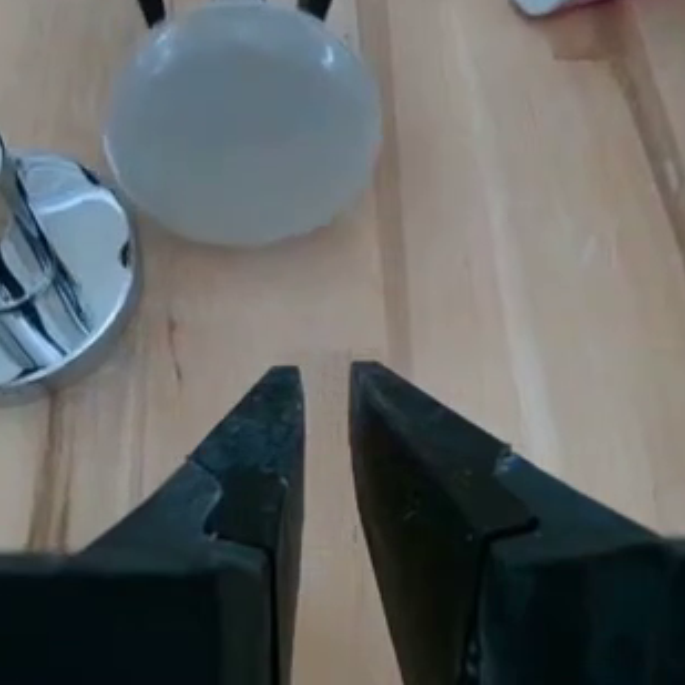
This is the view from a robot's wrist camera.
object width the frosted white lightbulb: 9.0 cm
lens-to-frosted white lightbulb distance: 23.5 cm
